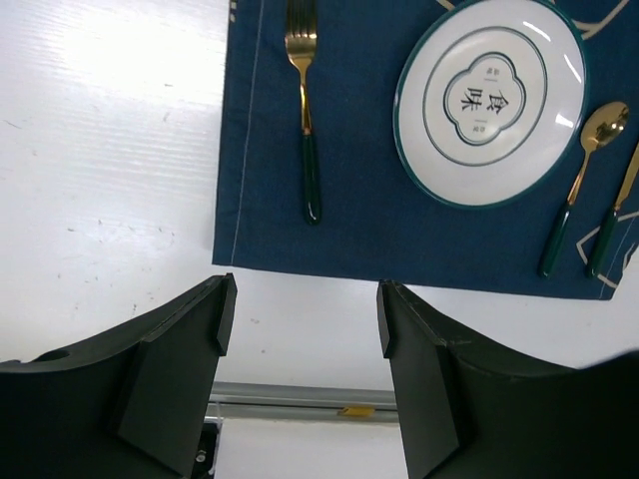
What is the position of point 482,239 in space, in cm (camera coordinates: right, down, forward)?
(16.9, -0.4, 40.6)

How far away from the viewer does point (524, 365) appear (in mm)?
69

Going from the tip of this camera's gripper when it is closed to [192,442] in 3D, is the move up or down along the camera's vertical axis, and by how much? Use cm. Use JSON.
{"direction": "down", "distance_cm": 4.2}

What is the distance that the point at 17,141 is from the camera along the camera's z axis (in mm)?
311

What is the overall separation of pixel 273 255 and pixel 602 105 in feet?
1.13

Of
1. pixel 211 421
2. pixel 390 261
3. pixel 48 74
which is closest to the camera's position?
pixel 48 74

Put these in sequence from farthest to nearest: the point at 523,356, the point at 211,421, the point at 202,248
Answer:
the point at 211,421 > the point at 202,248 > the point at 523,356

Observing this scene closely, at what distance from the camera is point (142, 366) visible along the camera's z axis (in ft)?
0.27

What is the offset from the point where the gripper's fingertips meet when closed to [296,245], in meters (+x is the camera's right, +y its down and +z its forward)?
(-0.016, -0.014, 0.227)

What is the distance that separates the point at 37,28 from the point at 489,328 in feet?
1.68

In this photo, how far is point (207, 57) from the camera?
0.31 meters

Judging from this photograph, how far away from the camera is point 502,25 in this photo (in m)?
0.32

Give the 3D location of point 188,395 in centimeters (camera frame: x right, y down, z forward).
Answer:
(-3.7, 4.3, 11.0)

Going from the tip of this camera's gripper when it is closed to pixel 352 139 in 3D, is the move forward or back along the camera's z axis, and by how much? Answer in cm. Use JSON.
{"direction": "forward", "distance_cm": 19.7}

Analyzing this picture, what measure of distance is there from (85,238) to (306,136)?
217 mm

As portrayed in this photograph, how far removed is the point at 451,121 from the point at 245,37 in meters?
0.19

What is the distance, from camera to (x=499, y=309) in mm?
450

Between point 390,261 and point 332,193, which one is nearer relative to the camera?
point 332,193

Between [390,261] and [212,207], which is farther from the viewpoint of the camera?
[390,261]

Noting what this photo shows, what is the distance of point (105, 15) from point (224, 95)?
99 mm

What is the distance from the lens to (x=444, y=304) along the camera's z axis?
43.5 cm

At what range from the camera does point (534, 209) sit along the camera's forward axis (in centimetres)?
40.2

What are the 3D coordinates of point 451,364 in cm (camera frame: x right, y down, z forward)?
(2.5, 2.3, 7.5)

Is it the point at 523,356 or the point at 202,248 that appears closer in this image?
the point at 523,356

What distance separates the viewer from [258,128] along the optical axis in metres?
0.33

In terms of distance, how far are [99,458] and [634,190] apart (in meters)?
0.51

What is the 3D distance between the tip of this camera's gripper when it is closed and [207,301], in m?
0.04
